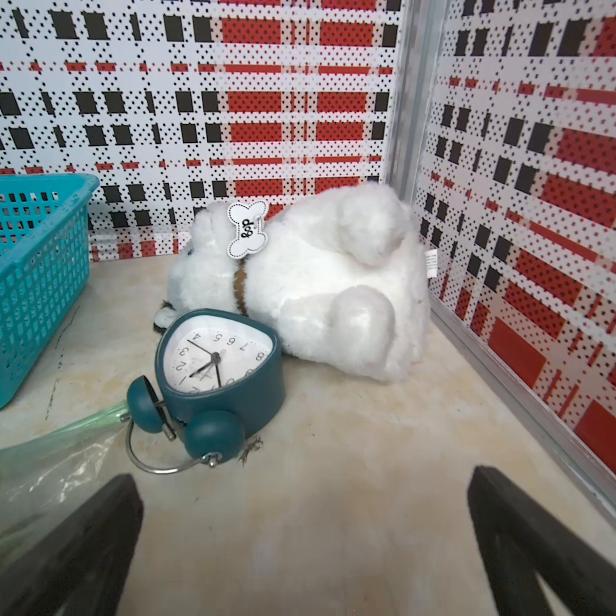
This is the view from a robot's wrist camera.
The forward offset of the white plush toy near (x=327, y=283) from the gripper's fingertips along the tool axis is 17 cm.
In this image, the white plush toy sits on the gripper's right.
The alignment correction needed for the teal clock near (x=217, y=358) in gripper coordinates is 6 cm left and 5 cm down.
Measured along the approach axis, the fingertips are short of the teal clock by 14 cm.
